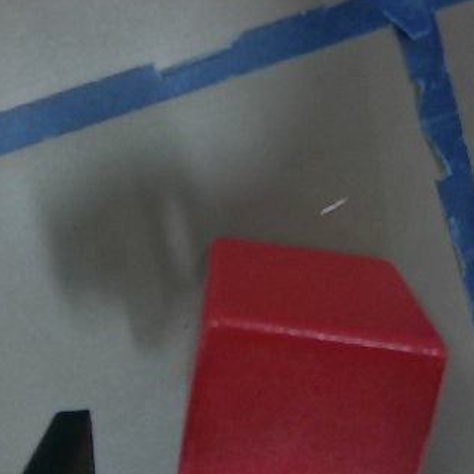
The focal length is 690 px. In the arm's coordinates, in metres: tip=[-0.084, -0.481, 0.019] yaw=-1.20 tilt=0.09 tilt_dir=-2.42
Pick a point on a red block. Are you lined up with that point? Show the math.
Red block: pixel (308, 396)
Going straight down, the gripper lands at: (297, 422)
Error right in the image ≈ 0.001 m
Error up in the image ≈ 0.018 m
Image right, in the arm's axes = (cos(yaw), sin(yaw)) = (cos(-1.20), sin(-1.20)) = (0.362, -0.932)
Image up, in the arm's axes = (-sin(yaw), cos(yaw)) = (0.932, 0.362)
Move = error right · image right + error up · image up = 0.001 · (0.362, -0.932) + 0.018 · (0.932, 0.362) = (0.017, 0.006) m
Target = tip + move = (-0.084, -0.481) + (0.017, 0.006) = (-0.067, -0.475) m
Distance to move = √(0.017² + 0.006²) = 0.018 m
Lined up (within 0.02 m)? 0.018 < 0.02, so yes
